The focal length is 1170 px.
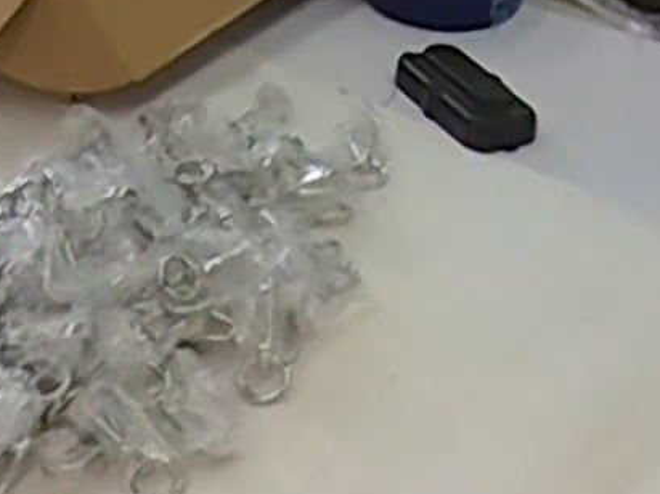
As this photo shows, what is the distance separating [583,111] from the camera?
90.3 cm

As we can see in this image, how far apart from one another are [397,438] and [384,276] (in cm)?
11.4

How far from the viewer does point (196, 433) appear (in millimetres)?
481

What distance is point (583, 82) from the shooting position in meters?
0.89

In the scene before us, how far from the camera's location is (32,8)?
668 mm

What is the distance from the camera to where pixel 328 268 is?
1.924 ft

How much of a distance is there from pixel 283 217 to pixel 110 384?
0.15m

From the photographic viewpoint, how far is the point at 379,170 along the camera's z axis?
2.141 feet

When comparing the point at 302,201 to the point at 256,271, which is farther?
the point at 302,201

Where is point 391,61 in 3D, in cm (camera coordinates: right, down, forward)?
(4.0, -12.1, 76.4)

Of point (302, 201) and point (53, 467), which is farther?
point (302, 201)

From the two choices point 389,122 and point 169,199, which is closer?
point 169,199

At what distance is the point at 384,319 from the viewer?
1.830 ft

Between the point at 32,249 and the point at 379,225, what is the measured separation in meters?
0.19

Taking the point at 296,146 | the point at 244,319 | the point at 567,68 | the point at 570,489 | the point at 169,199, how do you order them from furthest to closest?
1. the point at 567,68
2. the point at 296,146
3. the point at 169,199
4. the point at 244,319
5. the point at 570,489

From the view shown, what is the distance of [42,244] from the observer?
50.3 centimetres

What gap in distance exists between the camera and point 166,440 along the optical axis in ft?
1.58

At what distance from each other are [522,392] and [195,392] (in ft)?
0.47

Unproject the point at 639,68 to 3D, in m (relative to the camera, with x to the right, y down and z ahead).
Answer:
(0.224, -0.130, 0.830)

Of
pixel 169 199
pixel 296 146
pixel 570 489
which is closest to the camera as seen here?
pixel 570 489

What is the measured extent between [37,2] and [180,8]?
95 millimetres

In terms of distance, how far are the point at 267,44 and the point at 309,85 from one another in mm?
63

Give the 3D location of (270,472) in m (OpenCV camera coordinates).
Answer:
(-0.024, 0.092, 0.477)
